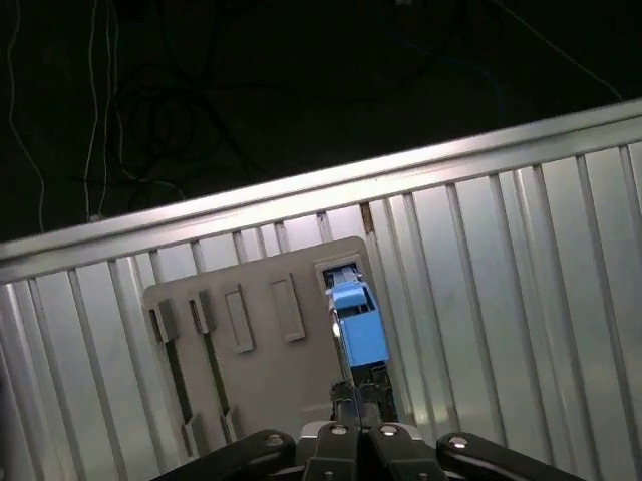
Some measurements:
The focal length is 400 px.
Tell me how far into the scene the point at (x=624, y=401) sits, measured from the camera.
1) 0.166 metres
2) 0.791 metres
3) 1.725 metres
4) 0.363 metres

4

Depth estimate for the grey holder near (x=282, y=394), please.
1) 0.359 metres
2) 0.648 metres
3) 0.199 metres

1

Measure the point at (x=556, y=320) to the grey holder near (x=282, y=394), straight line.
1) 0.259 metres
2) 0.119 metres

1

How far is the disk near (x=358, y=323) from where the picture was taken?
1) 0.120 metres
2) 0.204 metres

2

